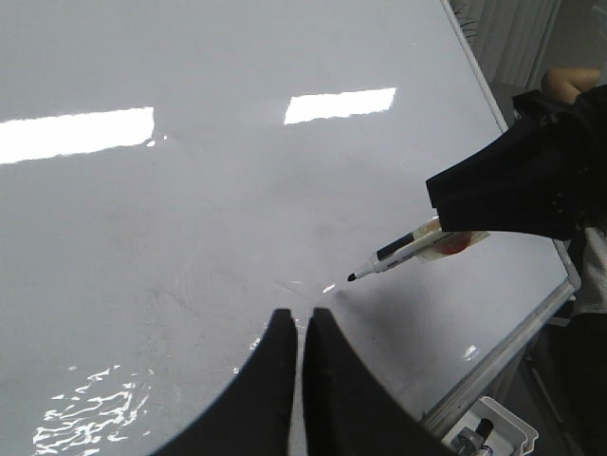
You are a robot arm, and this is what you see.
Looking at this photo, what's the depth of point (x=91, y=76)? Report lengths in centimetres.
27.6 centimetres
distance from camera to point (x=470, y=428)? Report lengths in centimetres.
57.7 centimetres
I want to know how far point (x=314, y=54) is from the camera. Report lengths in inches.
16.7 inches
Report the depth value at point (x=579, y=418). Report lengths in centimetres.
105.2 centimetres
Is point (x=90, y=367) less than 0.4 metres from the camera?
Yes
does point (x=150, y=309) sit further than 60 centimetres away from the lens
No
